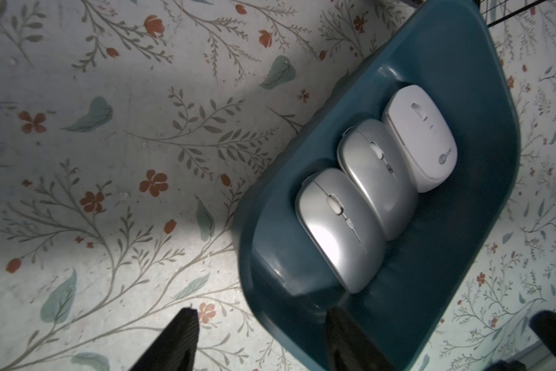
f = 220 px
Question: Say the move that gets the fingers lined up with the white mouse at [413, 119]. In mm, please. Return JSON. Positive means right and down.
Answer: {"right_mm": 135, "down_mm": -57}

Question: how far is the hand from the teal storage box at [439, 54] at the finger tips
In mm, please. Return JSON.
Answer: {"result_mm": 240}

Question: How much approach distance remains between the fingertips and the white mouse at [413, 119] (mm)? Return JSON.
Answer: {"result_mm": 134}

